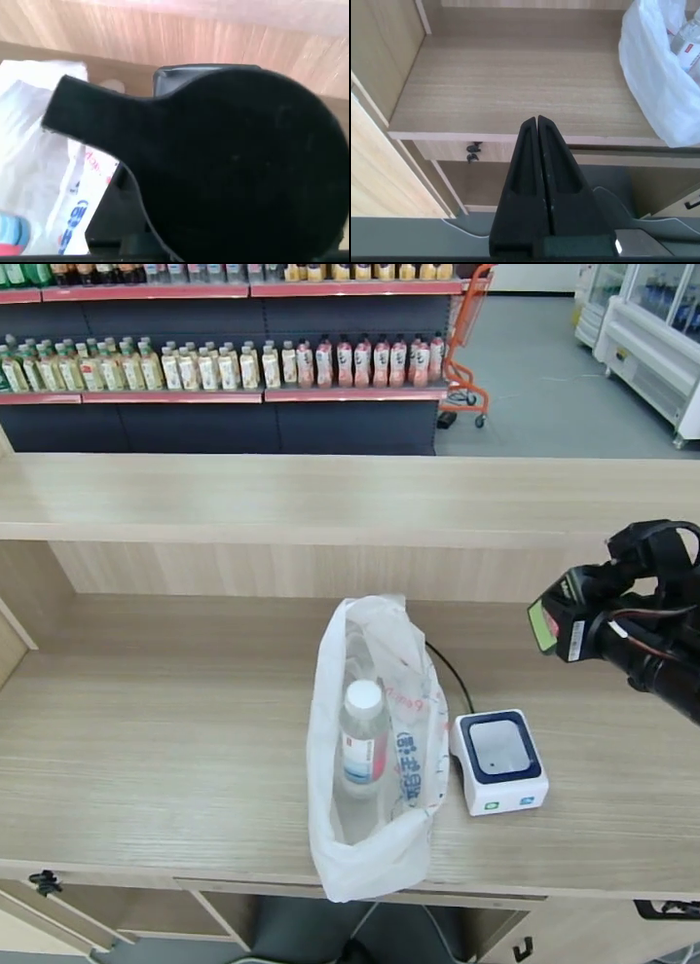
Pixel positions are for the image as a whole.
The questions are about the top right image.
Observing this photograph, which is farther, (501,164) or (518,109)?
(501,164)

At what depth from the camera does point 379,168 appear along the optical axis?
1.928 ft

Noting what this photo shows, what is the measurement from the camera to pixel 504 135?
18.29 inches

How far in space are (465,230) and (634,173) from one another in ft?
2.610

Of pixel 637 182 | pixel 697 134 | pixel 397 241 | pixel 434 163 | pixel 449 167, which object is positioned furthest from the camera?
pixel 637 182

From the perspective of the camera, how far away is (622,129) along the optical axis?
48.8cm

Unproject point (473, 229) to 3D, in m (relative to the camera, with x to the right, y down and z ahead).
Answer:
(-0.225, 0.422, 1.023)

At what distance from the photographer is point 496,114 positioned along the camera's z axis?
491mm

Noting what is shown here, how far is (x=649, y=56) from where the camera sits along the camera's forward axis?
0.473 metres

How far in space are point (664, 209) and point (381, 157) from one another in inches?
37.07

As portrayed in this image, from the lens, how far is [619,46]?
58.8 centimetres

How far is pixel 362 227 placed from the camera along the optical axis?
99.2cm

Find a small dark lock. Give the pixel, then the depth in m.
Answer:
(472, 149), 0.497 m

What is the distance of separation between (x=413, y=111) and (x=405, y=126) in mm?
41

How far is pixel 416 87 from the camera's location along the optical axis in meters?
0.524

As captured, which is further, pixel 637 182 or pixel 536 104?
pixel 637 182

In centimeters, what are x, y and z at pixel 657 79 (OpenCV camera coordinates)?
(23.7, -9.3, 45.0)

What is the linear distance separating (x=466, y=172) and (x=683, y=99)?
2.606 feet
